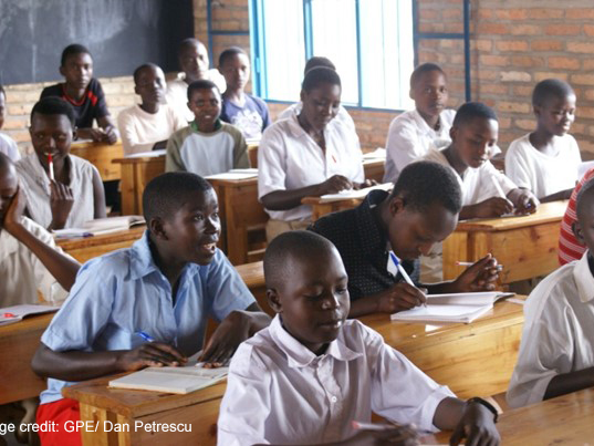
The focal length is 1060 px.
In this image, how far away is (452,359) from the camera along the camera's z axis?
2.74 meters

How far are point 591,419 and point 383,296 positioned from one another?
899 millimetres

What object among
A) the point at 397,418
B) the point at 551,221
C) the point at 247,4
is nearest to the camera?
the point at 397,418

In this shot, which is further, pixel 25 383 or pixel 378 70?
pixel 378 70

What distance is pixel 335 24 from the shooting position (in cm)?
875

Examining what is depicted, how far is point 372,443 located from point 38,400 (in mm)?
1564

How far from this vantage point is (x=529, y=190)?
4.48 metres

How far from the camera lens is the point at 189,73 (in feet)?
25.9

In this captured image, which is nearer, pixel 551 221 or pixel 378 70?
pixel 551 221

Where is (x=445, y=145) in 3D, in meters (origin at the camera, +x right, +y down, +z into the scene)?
(0.79, -0.41, 5.65)

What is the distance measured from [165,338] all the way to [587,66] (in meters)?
4.63

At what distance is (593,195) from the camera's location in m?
2.41

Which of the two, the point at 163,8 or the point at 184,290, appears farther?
the point at 163,8

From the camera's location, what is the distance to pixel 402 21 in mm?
7996

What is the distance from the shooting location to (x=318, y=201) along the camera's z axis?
15.6ft

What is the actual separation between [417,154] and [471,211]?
1.30 meters

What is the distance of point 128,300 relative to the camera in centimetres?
252

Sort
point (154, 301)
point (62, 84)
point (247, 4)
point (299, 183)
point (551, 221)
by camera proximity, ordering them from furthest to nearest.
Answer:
point (247, 4) → point (62, 84) → point (299, 183) → point (551, 221) → point (154, 301)

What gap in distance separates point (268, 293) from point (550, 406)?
0.60 meters

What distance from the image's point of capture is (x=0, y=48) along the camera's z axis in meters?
8.69

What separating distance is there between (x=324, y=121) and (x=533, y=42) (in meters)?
2.37

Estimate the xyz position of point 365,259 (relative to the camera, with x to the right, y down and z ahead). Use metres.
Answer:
(0.19, 0.10, 2.94)

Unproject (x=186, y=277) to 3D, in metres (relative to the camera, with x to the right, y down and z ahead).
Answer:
(-0.27, 0.13, 2.62)
